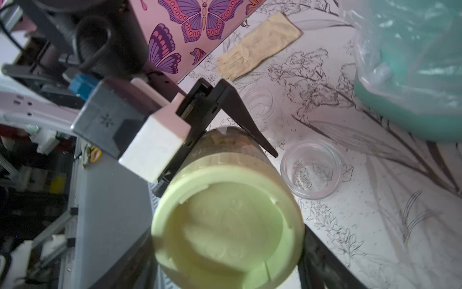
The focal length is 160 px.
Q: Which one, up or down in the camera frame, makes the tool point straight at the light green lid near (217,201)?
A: Up.
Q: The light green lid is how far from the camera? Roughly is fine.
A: 8 cm.
